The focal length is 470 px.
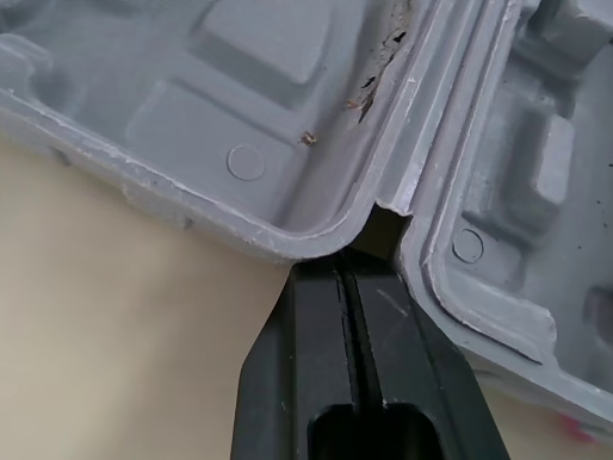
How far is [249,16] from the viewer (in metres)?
0.113

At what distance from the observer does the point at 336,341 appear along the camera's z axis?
0.065 meters

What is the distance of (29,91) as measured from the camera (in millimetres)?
72

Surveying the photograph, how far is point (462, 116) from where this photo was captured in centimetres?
9.3

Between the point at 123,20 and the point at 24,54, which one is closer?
the point at 24,54

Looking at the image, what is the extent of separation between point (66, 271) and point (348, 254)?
0.204 feet

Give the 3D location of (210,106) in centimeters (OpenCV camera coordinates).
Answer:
(-2.2, -2.8, 10.6)

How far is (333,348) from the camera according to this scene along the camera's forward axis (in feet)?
0.209

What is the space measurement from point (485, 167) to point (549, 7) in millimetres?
55

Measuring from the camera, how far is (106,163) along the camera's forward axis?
2.80 inches

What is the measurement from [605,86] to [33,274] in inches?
6.53

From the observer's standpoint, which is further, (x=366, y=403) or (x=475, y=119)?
(x=475, y=119)

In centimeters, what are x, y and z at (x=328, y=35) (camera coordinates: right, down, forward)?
(0.6, -5.0, 11.9)

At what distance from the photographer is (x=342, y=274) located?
0.258 ft

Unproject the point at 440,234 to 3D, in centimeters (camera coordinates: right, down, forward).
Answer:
(2.3, 0.1, 8.2)

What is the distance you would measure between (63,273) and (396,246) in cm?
7.1

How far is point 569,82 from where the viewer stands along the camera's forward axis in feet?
0.456

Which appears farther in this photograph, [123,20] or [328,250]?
[123,20]

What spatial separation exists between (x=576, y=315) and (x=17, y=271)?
132 millimetres

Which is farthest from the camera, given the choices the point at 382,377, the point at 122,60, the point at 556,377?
the point at 122,60

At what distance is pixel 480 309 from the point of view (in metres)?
0.082

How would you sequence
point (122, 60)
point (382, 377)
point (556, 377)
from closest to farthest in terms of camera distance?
point (382, 377) → point (556, 377) → point (122, 60)
